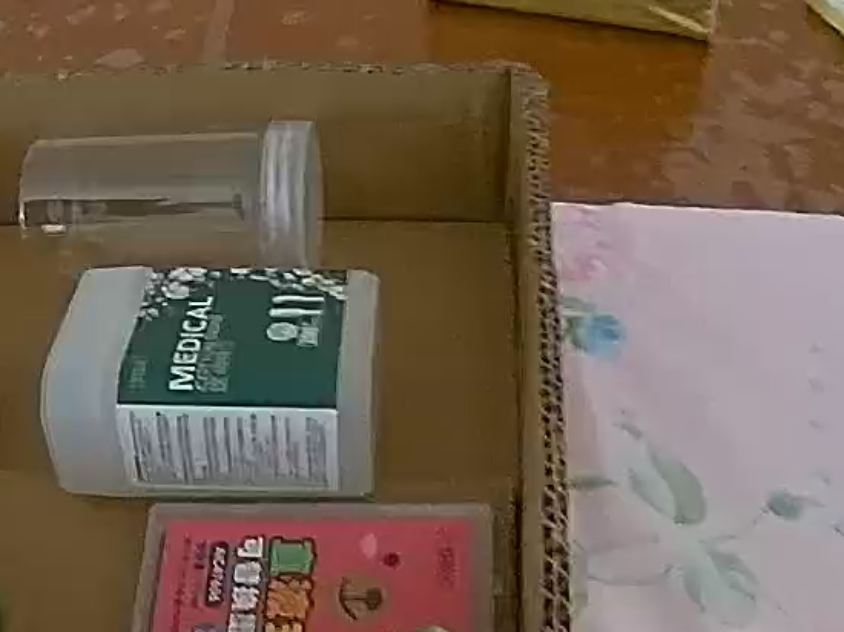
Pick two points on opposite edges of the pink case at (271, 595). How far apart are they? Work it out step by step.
Actual size ≈ 8.4 cm
Opposite edges: (147, 588), (493, 608)
Size in the image = √((493 - 147)² + (608 - 588)²) = 347 px
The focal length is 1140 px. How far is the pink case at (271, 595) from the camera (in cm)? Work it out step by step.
Depth = focal length · actual size / size in the image = 1140 · 8.4 / 347 = 27.6 cm
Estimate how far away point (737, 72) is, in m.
0.45
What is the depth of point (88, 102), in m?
0.36
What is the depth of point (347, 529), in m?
0.28
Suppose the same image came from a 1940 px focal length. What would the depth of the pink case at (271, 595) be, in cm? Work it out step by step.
Depth = focal length · actual size / size in the image = 1940 · 8.4 / 347 = 47.0 cm
